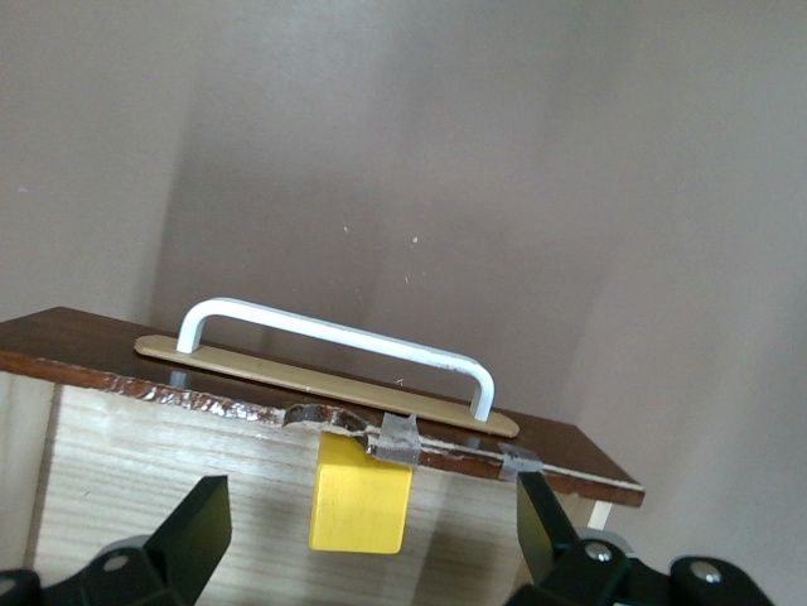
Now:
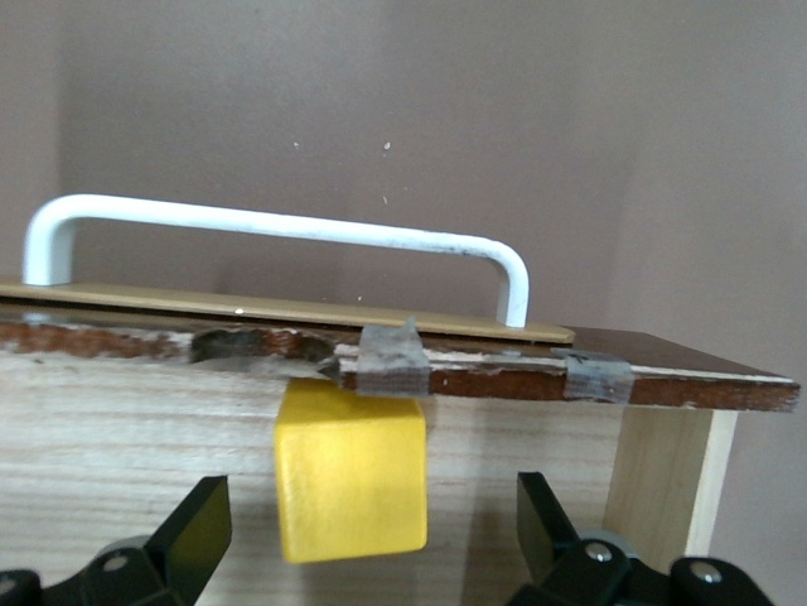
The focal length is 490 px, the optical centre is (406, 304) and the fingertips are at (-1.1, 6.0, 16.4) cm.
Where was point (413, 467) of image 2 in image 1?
[400, 503]
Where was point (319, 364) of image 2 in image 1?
[353, 433]
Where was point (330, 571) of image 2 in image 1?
[328, 556]
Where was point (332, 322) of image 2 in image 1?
[364, 404]
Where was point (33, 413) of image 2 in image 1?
[149, 419]
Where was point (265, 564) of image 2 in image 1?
[283, 545]
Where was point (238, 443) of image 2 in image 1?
[281, 460]
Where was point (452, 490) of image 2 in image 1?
[421, 514]
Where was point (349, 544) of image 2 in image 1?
[351, 543]
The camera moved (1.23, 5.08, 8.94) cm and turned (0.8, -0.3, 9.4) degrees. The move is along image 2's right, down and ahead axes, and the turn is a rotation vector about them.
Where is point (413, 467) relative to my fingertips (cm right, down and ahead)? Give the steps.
Match in image 1: (400, 503)
Lens distortion: small
Without the rotation = (400, 503) rotated by (-0.8, 0.3, -9.4) degrees = (436, 509)
Parallax in y = 509 − 467 = 42 px
Pixels from centre = 509 − 304 = 205 px
Depth = (focal length × move down − pixels from centre × move ahead) ÷ parallax = (490 × 5.08 − 205 × 8.94) ÷ 42 = (2489.2 − 1832.7) ÷ 42 = 656.5 ÷ 42 = 15.6 cm
Right of the camera = (x − centre x) × depth ÷ focal length = (413 − 406) × 15.6 ÷ 490 = 0.2 cm
Down from the camera = (y − centre y) × depth ÷ focal length = (467 − 304) × 15.6 ÷ 490 = 5.2 cm
From the fingertips = (right, down, depth) − fingertips = (0.2, 5.2, 15.6) − (-1.1, 6.0, 16.4) = (1.3, -0.8, -0.8) cm
Between the fingers? yes
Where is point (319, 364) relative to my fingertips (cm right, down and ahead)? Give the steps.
Match in image 1: (353, 433)
Lens distortion: small
Without the rotation = (353, 433) rotated by (-0.8, 0.3, -9.4) degrees = (378, 447)
Parallax in y = 447 − 364 = 83 px
Pixels from centre = 447 − 304 = 143 px
Depth = (focal length × move down − pixels from centre × move ahead) ÷ parallax = (490 × 5.08 − 143 × 8.94) ÷ 83 = (2489.2 − 1278.42) ÷ 83 = 1210.78 ÷ 83 = 14.6 cm
Right of the camera = (x − centre x) × depth ÷ focal length = (319 − 406) × 14.6 ÷ 490 = -2.6 cm
Down from the camera = (y − centre y) × depth ÷ focal length = (364 − 304) × 14.6 ÷ 490 = 1.8 cm
From the fingertips = (right, down, depth) − fingertips = (-2.6, 1.8, 14.6) − (-1.1, 6.0, 16.4) = (-1.5, -4.2, -1.8) cm
Between the fingers? no
